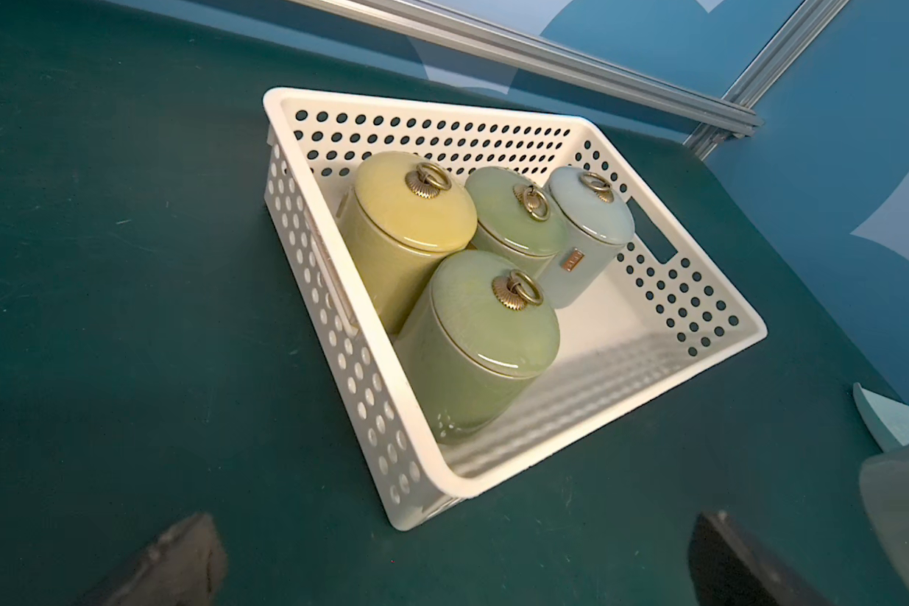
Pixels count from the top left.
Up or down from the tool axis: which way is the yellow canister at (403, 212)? Down.
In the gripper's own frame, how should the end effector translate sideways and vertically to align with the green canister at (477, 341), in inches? Right 0.4 in, then down 2.5 in.
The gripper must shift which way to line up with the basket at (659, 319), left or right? Right.
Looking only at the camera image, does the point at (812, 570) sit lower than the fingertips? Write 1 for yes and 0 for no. 1.
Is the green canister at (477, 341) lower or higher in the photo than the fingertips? Higher.
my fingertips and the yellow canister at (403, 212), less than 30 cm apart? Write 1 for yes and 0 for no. 1
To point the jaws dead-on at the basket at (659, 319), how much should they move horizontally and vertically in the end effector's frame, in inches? Right 7.4 in, then down 7.1 in.
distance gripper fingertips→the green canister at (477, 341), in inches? 5.8 in.
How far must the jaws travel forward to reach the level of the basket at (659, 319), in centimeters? 31.3 cm.
